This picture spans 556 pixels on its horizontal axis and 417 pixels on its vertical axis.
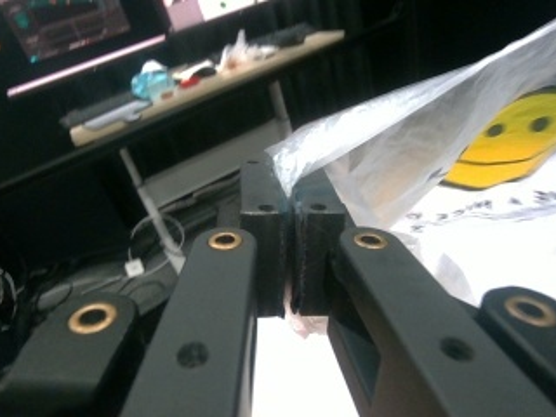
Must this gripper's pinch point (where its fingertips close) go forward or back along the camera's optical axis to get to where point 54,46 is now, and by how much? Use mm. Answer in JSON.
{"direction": "forward", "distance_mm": 1144}

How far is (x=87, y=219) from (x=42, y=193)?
0.688 feet

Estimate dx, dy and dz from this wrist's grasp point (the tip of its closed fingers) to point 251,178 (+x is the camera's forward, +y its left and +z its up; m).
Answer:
(-0.003, 0.006, 0.004)

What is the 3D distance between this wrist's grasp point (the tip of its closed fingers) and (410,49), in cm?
146.1

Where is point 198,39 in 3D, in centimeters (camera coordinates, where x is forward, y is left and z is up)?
(152.1, 32.4, 69.2)

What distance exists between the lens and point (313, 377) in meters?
0.346

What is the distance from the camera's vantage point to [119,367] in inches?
2.06

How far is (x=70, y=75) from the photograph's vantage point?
1300 mm

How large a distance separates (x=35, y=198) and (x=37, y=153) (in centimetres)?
19.9

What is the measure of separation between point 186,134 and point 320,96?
0.961 meters

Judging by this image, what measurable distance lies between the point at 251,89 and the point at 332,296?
111.9 cm

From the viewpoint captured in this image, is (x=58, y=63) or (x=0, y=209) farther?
(x=0, y=209)

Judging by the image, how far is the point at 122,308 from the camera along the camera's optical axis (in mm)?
60

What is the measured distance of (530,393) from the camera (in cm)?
4.7

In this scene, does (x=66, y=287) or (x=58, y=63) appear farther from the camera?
(x=66, y=287)

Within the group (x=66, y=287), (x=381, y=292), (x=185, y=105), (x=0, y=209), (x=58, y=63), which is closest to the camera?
(x=381, y=292)

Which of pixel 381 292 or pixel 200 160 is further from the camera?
pixel 200 160

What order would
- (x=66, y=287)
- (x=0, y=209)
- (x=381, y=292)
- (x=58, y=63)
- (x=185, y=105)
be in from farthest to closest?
(x=66, y=287) → (x=0, y=209) → (x=58, y=63) → (x=185, y=105) → (x=381, y=292)

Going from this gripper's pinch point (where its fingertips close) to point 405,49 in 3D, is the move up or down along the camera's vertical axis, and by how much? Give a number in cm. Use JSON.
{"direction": "up", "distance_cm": 57.5}

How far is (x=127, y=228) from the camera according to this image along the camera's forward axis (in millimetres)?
1693

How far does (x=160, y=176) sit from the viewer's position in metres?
1.644

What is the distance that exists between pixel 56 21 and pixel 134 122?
21.86 inches

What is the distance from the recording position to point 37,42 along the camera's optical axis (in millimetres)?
1222

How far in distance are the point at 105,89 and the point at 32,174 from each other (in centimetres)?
68.1

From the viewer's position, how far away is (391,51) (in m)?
1.457

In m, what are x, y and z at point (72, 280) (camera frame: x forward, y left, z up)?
(1.730, 0.977, -0.342)

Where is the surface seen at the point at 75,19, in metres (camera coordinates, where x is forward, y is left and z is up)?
(1.264, 0.703, 0.655)
